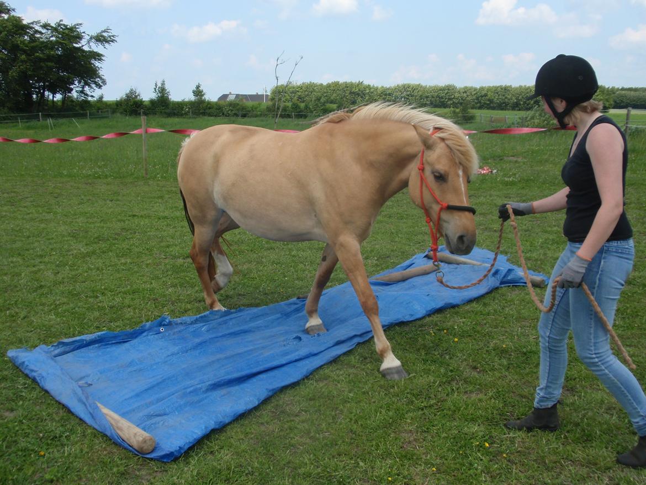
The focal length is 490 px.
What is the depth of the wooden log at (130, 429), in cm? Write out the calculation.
Opposite edges: (97, 405), (156, 442)
Real span ≈ 39.5 cm
Apparent span = √((156 − 97)² + (442 − 405)²) = 70 px
Depth = focal length × real span ÷ apparent span = 490 × 39.5 ÷ 70 = 276.5 cm
